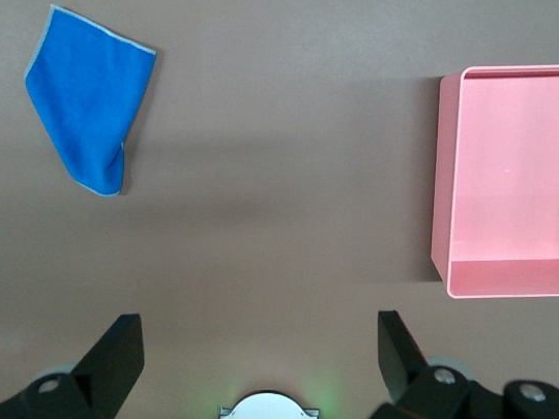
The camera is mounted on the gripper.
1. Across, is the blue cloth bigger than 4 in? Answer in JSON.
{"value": true}
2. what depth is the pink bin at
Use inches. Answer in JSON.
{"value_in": 23.5}
